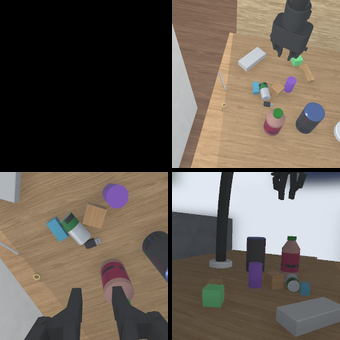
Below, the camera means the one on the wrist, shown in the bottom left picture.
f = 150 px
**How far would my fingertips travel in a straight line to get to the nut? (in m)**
about 0.297 m

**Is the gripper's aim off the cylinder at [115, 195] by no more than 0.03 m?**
no

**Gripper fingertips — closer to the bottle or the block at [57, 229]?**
the bottle

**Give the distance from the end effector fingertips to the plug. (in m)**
about 0.223 m

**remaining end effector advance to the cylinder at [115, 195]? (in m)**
about 0.168 m

